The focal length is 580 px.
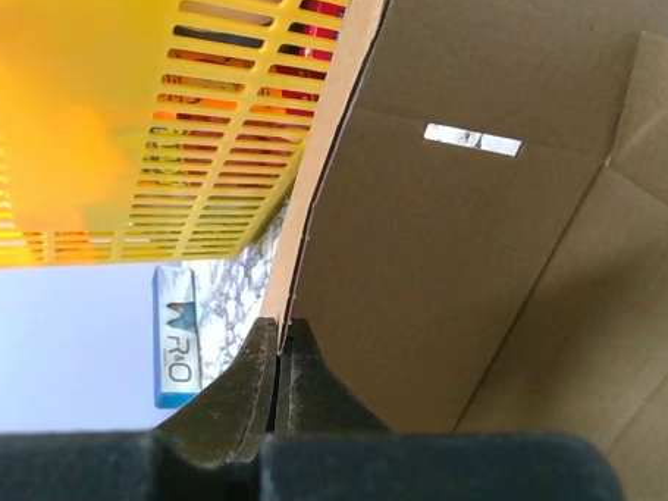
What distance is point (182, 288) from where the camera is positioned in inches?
29.23

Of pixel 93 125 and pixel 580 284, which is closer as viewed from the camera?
pixel 580 284

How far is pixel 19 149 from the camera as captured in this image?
30.3cm

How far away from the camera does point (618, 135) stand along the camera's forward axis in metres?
0.168

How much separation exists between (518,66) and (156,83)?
0.188 m

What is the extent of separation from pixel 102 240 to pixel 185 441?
1.283 ft

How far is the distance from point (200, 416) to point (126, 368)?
78.9 cm

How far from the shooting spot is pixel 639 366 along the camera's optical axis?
0.159 meters

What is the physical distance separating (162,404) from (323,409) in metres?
0.614

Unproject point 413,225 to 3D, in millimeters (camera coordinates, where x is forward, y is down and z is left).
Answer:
(167, -7, -23)

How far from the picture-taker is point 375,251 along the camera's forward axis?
16.8 centimetres

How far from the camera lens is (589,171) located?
0.569 feet

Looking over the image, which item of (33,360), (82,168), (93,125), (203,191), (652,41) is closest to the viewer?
(652,41)

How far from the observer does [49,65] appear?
0.251 meters

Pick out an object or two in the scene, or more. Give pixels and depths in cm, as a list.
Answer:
- box [467,224]: 17.2 cm

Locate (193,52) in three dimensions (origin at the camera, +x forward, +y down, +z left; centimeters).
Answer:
(27.1, -9.4, 6.7)

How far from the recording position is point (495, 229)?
17.6 cm

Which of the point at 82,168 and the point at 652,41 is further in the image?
the point at 82,168
